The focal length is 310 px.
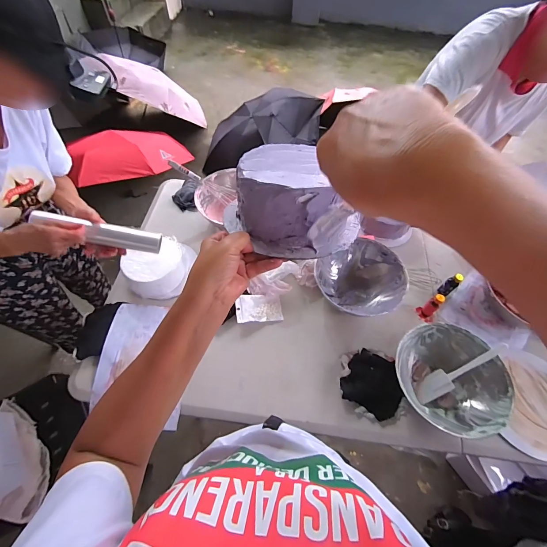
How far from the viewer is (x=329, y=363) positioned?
77.2cm

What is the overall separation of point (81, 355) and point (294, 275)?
0.60 m

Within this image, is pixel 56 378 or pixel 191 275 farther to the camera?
pixel 56 378

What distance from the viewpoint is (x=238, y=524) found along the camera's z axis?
23.2cm

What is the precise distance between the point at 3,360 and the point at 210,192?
4.717ft

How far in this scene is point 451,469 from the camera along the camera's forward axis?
136.7 cm

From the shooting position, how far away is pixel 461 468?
1.33 metres

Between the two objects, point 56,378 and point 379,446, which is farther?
point 379,446

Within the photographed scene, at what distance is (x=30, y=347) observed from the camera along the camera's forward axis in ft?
5.14

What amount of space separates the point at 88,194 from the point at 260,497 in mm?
2092

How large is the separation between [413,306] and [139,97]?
217.1 centimetres

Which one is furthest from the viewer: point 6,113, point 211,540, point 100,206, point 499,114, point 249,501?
point 100,206

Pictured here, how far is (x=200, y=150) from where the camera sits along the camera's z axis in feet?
8.62

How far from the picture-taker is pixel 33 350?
1574 mm

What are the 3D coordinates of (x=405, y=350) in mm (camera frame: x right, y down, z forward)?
(328, 191, 757)

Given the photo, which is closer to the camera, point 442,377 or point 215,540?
point 215,540

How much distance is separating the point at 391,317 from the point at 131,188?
76.50 inches

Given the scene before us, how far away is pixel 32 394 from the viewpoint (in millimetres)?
1051

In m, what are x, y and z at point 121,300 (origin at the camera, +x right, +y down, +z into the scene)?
(-0.437, 0.077, 0.877)

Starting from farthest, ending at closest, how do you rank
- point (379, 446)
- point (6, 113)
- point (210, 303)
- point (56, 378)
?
point (379, 446) > point (56, 378) > point (6, 113) > point (210, 303)

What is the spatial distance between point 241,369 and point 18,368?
57.21 inches

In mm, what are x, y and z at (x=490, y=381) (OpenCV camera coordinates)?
(509, 255, 717)

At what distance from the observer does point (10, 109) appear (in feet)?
2.14
